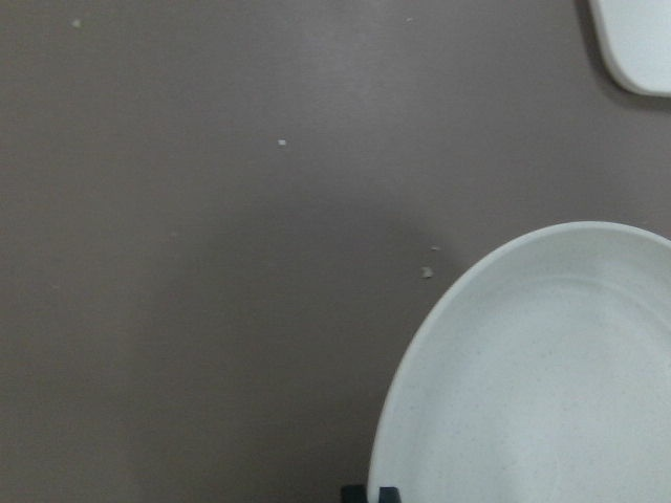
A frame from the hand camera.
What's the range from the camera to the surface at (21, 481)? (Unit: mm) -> 183 mm
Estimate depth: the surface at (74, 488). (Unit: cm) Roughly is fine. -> 19 cm
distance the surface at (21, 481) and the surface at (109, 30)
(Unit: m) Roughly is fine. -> 0.20 m
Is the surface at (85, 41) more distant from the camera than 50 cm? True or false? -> false
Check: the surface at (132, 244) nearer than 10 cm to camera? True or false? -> false
